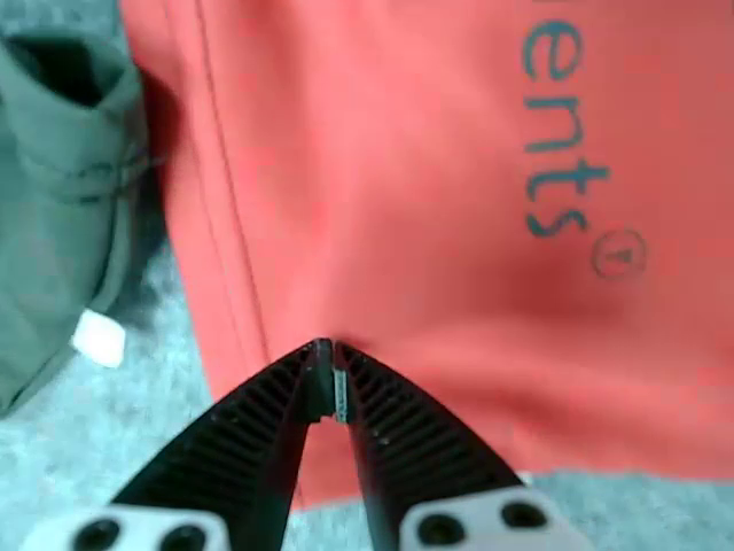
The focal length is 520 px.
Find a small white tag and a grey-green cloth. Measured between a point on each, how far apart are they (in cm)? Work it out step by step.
Small white tag: at (98, 338), depth ≈ 12.8 cm
Grey-green cloth: at (69, 172), depth ≈ 8.9 cm
Gap across the image ≈ 3.6 cm
Depth gap = 12.8 − 8.9 = 3.9 cm
Distance = √(gap across the image² + depth gap²) = √(3.6² + 3.9²) = 5.3 cm
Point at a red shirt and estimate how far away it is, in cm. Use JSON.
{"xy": [436, 172], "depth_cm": 11.0}
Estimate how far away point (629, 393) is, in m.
0.127
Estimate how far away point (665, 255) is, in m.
0.116
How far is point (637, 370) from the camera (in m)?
0.125
